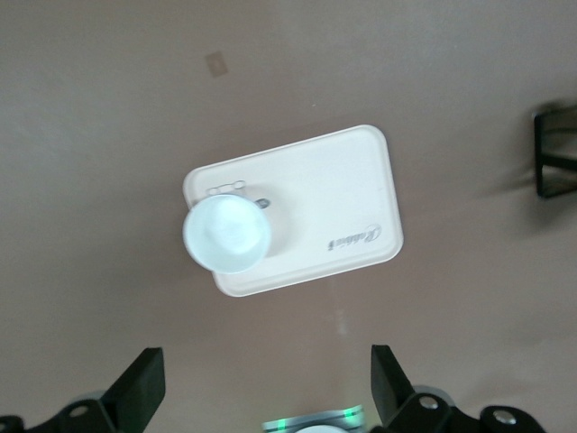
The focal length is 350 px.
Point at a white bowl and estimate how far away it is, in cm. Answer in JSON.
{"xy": [227, 229], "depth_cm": 53.3}
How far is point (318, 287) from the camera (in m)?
0.587
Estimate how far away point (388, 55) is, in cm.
48.2
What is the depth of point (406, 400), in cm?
11.1
